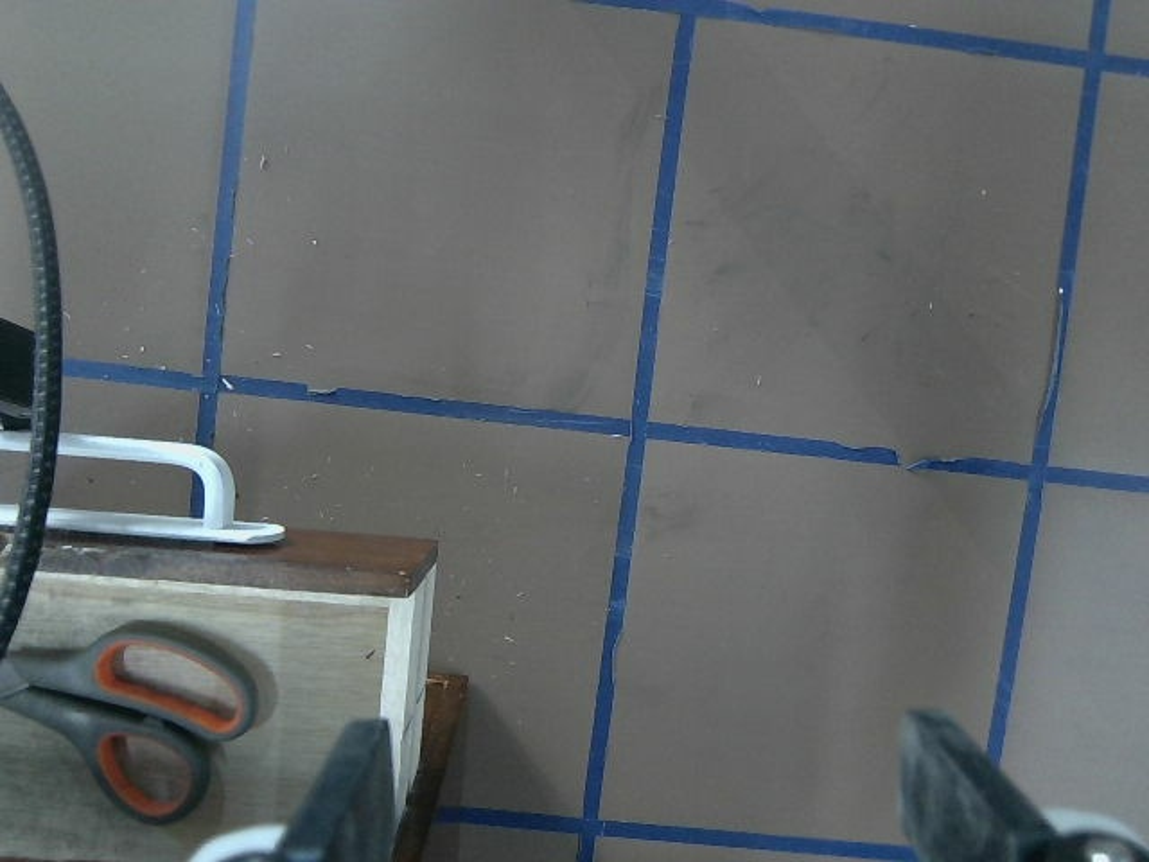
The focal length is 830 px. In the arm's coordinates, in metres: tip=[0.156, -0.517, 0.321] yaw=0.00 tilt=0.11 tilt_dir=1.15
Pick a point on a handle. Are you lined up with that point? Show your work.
Handle: pixel (149, 767)
Spot straight below the gripper: (579, 531)
Error right in the image ≈ -0.189 m
Error up in the image ≈ -0.080 m
Image right, in the arm's axes = (cos(yaw), sin(yaw)) = (cos(0.00), sin(0.00)) = (1.000, 0.000)
Image up, in the arm's axes = (-sin(yaw), cos(yaw)) = (0.000, 1.000)
Move = error right * image right + error up * image up = -0.189 * (1.000, 0.000) + (-0.080) * (0.000, 1.000) = (-0.189, -0.080) m
New position = tip + move = (0.156, -0.517) + (-0.189, -0.080) = (-0.033, -0.597) m
Length of the move = sqrt((-0.189)^2 + (-0.080)^2) = 0.205 m
Lined up (within 0.02 m)? 0.205 >= 0.02, so no
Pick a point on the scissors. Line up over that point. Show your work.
Scissors: pixel (117, 695)
Spot straight below the gripper: (579, 531)
Error right in the image ≈ -0.199 m
Error up in the image ≈ -0.047 m
Image right, in the arm's axes = (cos(yaw), sin(yaw)) = (cos(0.00), sin(0.00)) = (1.000, 0.000)
Image up, in the arm's axes = (-sin(yaw), cos(yaw)) = (0.000, 1.000)
Move = error right * image right + error up * image up = -0.199 * (1.000, 0.000) + (-0.047) * (0.000, 1.000) = (-0.199, -0.047) m
New position = tip + move = (0.156, -0.517) + (-0.199, -0.047) = (-0.043, -0.564) m
Length of the move = sqrt((-0.199)^2 + (-0.047)^2) = 0.204 m
Lined up already (within 0.02 m)? 0.204 >= 0.02, so no
